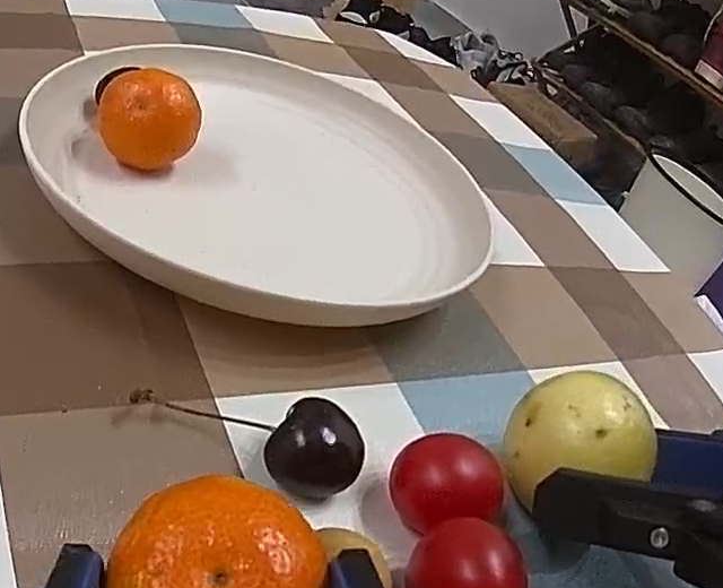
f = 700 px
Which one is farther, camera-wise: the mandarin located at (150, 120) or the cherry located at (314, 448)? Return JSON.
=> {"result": "mandarin"}
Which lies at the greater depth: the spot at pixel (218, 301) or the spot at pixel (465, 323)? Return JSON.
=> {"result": "spot at pixel (465, 323)"}
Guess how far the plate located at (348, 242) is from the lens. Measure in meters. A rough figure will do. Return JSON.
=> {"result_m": 0.36}
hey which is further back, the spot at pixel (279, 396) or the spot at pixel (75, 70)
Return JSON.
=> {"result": "spot at pixel (75, 70)"}
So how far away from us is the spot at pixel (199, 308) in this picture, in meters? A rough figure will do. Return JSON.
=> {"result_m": 0.29}
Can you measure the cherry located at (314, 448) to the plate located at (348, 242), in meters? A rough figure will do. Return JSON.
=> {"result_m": 0.16}
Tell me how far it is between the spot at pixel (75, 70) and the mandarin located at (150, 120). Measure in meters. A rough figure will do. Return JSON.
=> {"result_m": 0.08}
